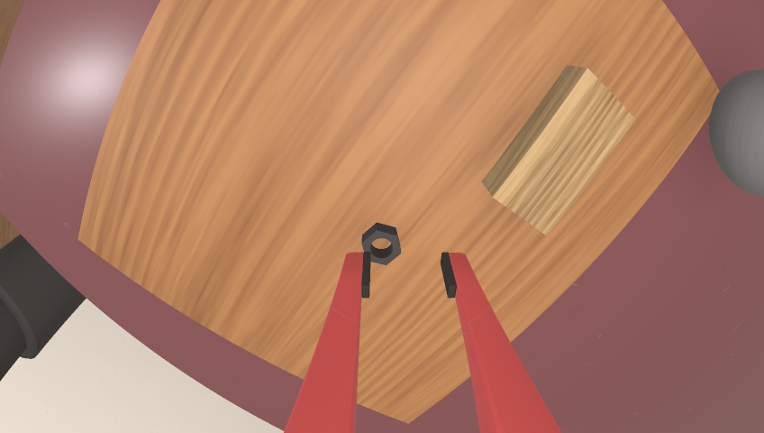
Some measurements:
How should I move — left/right, up/down — so the gripper aims at the spot at (84, 36)? Roughly is fine. Reply in plain English. Answer: Aligning the claw with the spot at (84, 36) in the tool frame takes 16 centimeters left and 9 centimeters up.
How should I move — left/right, up/down — so the gripper aims at the block @ (559, 149)? Roughly is fine. Reply in plain English. Answer: Aligning the claw with the block @ (559, 149) in the tool frame takes 6 centimeters right and 3 centimeters up.
How should I move — left/right, up/down — so the gripper aims at the ball @ (741, 131)? Roughly is fine. Reply in plain English. Answer: Aligning the claw with the ball @ (741, 131) in the tool frame takes 15 centimeters right and 5 centimeters up.
